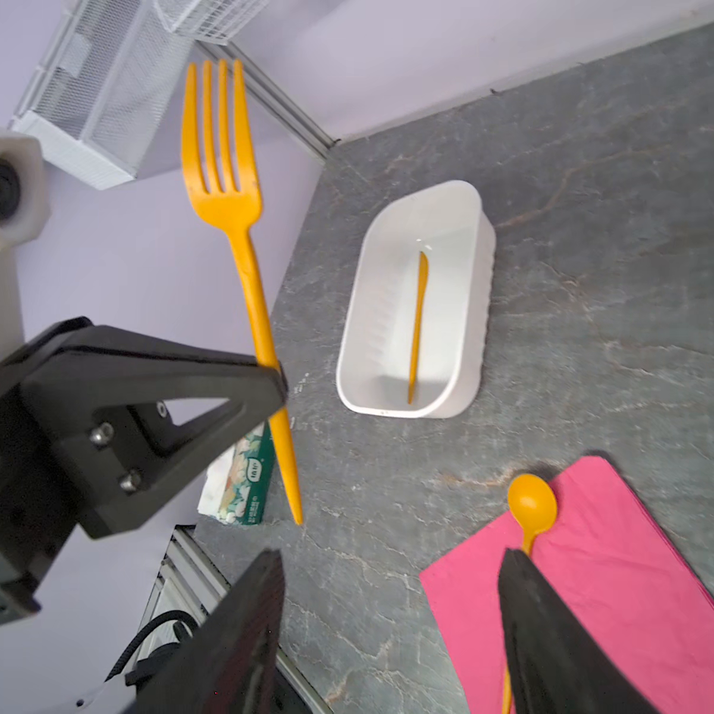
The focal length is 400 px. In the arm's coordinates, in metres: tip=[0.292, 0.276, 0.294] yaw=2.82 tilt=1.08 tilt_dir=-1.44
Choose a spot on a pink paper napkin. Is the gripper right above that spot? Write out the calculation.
Pink paper napkin: at (612, 566)
Spot straight below the gripper: (633, 556)
Gap right in the picture: about -0.015 m
Gap up in the picture: about -0.006 m
Picture right, in the arm's axes = (cos(yaw), sin(yaw)) = (cos(2.82), sin(2.82)) = (-0.949, 0.316)
Picture up, in the arm's axes = (-sin(yaw), cos(yaw)) = (-0.316, -0.949)
Move = gap right * picture right + gap up * picture up = -0.015 * (-0.949, 0.316) + (-0.006) * (-0.316, -0.949) = (0.016, 0.001) m
Goal = tip + move = (0.292, 0.276) + (0.016, 0.001) = (0.308, 0.277) m
Distance to move = sqrt(0.016^2 + 0.001^2) = 0.016 m
Lined up (within 0.02 m)? 0.016 < 0.02, so yes
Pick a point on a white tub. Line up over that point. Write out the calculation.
White tub: at (434, 221)
Spot straight below the gripper: (633, 556)
Gap right in the picture: about -0.129 m
Gap up in the picture: about 0.348 m
Picture right, in the arm's axes = (cos(yaw), sin(yaw)) = (cos(2.82), sin(2.82)) = (-0.949, 0.316)
Picture up, in the arm's axes = (-sin(yaw), cos(yaw)) = (-0.316, -0.949)
Move = gap right * picture right + gap up * picture up = -0.129 * (-0.949, 0.316) + 0.348 * (-0.316, -0.949) = (0.012, -0.371) m
Goal = tip + move = (0.292, 0.276) + (0.012, -0.371) = (0.304, -0.095) m
Distance to move = sqrt(0.012^2 + (-0.371)^2) = 0.371 m
Lined up before moving (within 0.02 m)? 0.371 >= 0.02, so no
